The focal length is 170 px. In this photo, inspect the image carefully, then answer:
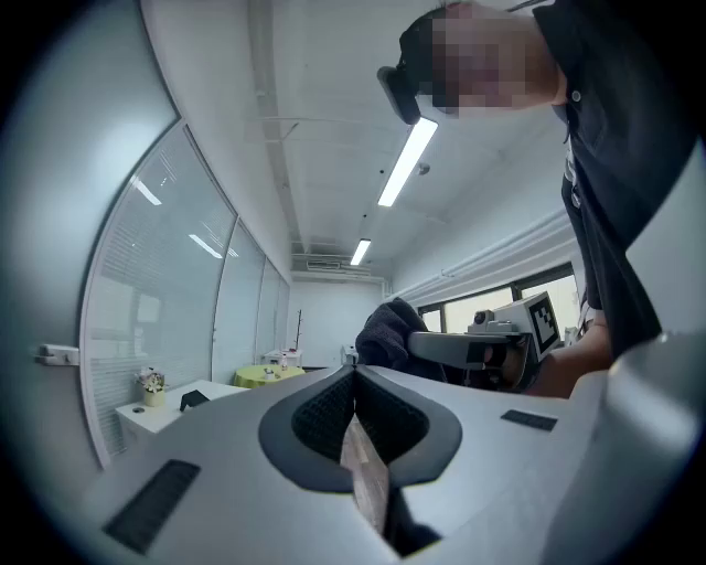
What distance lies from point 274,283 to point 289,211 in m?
1.474

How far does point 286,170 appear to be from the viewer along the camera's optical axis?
2.207 m

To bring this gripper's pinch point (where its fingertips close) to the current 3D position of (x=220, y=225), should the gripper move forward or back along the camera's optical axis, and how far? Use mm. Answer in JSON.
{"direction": "forward", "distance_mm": 1145}

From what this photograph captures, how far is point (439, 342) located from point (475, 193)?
3.082 m

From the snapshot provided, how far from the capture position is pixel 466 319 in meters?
2.767

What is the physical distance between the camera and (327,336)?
14.097ft

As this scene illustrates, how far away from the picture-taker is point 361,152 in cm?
187.5

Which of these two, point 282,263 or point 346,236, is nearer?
point 282,263

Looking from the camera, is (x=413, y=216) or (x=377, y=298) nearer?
(x=413, y=216)

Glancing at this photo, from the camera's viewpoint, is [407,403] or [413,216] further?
[413,216]

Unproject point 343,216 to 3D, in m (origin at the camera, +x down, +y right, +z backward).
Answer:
(-1.368, -0.189, -3.196)

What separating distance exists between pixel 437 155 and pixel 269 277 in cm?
321.3

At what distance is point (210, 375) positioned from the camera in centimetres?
108.6

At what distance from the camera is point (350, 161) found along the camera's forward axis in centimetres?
202.0

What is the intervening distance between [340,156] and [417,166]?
41.31 inches

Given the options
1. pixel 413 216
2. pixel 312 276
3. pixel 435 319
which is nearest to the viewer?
pixel 413 216

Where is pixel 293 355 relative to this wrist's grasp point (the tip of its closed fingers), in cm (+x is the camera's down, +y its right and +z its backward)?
(118.1, -103.5, -258.0)

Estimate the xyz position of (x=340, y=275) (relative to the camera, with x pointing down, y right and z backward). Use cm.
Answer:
(-27.0, -35.4, -459.8)

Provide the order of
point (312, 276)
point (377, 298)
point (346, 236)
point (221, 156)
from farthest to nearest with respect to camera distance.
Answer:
point (377, 298) > point (312, 276) > point (346, 236) > point (221, 156)

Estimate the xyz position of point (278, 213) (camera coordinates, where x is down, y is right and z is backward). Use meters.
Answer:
(-1.358, -1.411, -2.870)

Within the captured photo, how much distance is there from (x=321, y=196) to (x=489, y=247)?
2657mm

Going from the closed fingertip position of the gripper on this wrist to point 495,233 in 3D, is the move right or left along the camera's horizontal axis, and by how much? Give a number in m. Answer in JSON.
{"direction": "right", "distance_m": 1.933}

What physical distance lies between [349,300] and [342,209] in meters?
2.566

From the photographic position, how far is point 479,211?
2.053m

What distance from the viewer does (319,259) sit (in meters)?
4.374

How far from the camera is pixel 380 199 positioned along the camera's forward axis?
1.984 m

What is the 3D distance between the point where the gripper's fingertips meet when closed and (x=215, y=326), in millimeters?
1724
